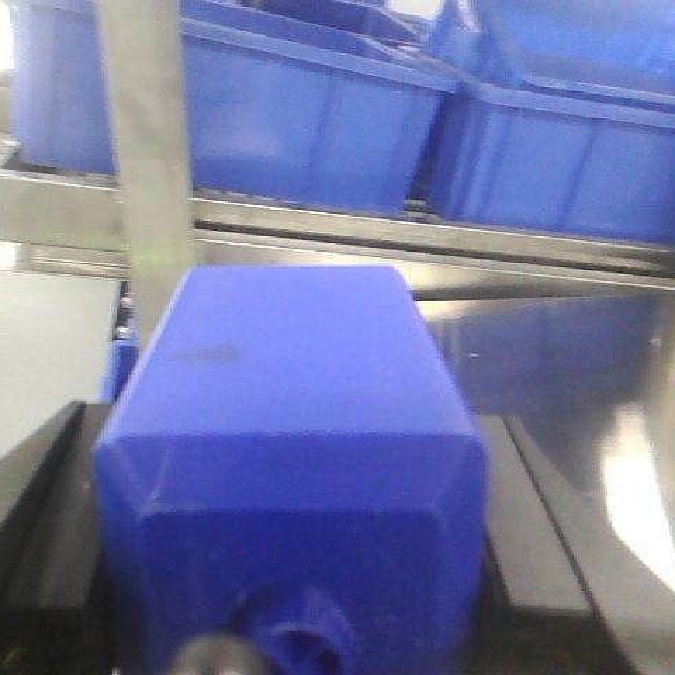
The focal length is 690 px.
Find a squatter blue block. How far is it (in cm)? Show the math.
Location: (293, 460)
Edge pixels: (97, 471), (485, 471)
Size in pixels = 485 - 97 = 388 px
Real size ~ 4.2 cm
Depth = focal length * real size / size in pixels = 690 * 4.2 / 388 = 7.5 cm
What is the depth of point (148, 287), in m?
0.671
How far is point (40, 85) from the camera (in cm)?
66.8
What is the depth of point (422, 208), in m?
0.840
